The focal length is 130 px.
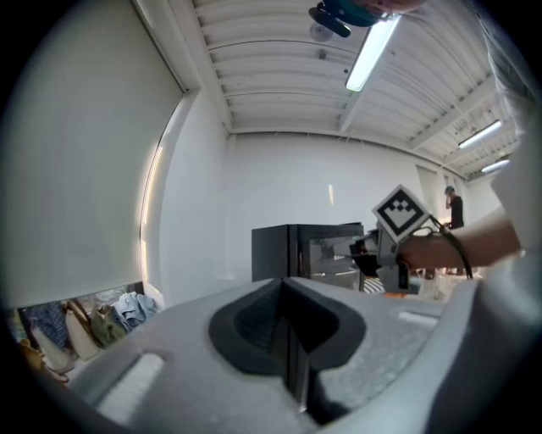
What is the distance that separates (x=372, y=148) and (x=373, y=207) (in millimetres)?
1199

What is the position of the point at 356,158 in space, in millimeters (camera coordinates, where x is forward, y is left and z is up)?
(1954, -1378, 1004)

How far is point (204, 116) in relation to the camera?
3.819ft

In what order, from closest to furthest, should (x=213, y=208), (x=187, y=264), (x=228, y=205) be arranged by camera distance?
1. (x=187, y=264)
2. (x=213, y=208)
3. (x=228, y=205)

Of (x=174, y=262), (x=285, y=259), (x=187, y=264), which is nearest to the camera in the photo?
(x=285, y=259)

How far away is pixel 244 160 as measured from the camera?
1931mm

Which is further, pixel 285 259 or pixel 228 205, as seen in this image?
pixel 228 205

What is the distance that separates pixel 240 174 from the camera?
6.223 feet

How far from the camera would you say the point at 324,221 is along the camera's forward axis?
181.3 cm

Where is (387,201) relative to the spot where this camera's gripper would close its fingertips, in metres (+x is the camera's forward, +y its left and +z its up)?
(0.047, -0.156, 0.075)

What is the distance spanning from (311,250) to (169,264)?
3.540ft

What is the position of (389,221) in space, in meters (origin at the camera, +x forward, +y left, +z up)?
(0.148, -0.157, -0.009)

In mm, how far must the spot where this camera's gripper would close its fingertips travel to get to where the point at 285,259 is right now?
263

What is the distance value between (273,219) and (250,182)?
667 millimetres

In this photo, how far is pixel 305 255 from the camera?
0.347 meters

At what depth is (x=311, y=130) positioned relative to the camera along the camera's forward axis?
6.141ft

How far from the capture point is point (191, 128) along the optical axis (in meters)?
0.995

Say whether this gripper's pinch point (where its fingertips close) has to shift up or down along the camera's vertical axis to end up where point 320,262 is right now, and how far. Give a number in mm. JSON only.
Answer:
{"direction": "down", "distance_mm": 85}

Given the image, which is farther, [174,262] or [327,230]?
[174,262]

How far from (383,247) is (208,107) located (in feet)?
6.664

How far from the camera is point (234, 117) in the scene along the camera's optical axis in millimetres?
1769

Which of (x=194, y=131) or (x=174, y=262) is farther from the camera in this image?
(x=194, y=131)

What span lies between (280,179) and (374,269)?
1.830m

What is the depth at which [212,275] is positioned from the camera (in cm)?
146.1

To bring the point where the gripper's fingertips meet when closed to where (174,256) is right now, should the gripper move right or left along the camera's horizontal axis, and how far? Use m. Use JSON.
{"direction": "left", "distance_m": 0.859}

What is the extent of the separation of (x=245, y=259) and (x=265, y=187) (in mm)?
1090

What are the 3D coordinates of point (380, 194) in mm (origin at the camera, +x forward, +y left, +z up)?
(1867, -1785, 367)
